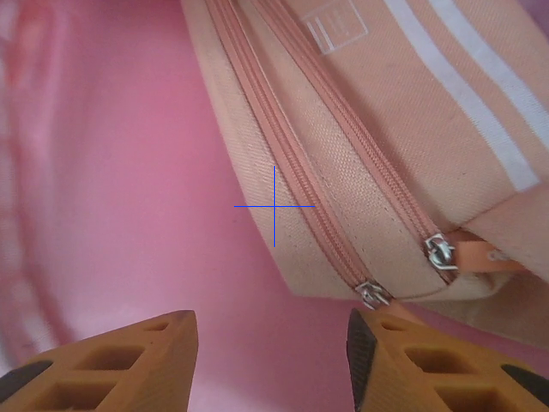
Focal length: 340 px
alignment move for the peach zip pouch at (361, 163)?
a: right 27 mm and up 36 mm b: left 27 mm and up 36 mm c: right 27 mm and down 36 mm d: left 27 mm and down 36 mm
a

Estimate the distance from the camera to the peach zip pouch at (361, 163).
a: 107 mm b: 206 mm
a

